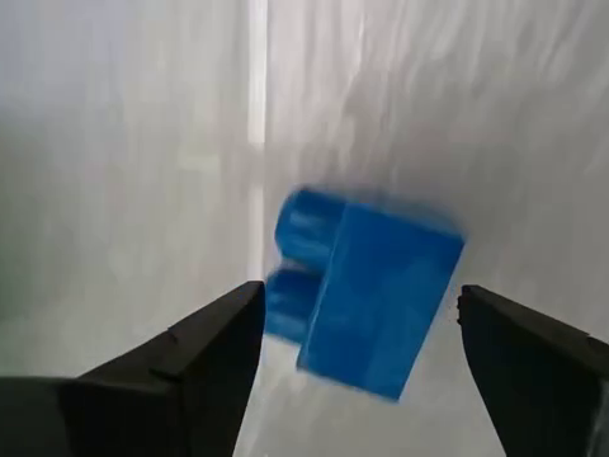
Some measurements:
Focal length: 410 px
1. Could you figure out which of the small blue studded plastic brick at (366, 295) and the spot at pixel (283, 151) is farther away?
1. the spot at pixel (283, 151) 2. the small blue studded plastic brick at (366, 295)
1.
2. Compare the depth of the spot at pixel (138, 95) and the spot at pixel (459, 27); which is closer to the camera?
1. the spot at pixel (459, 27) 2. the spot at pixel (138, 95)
1.
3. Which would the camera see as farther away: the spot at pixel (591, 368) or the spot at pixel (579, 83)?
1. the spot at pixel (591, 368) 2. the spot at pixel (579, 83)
2.
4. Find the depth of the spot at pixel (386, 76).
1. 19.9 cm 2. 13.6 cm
2.
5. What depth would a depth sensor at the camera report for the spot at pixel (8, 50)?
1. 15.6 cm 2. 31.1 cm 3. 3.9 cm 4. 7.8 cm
1.
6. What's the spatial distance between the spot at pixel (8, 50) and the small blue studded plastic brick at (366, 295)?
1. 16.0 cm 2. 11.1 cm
1.
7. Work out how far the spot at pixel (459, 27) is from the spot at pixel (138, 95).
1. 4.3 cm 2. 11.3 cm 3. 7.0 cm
2.
